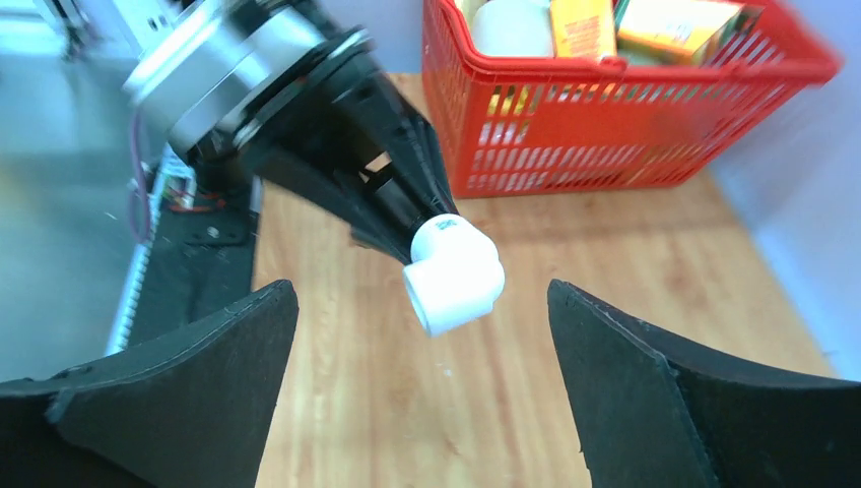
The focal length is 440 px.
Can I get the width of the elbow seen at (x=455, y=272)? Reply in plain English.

The breadth of the elbow seen at (x=455, y=272) is about 4.6 cm.

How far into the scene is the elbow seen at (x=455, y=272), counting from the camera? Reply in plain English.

The elbow seen at (x=455, y=272) lies at roughly 19.1 cm from the camera.

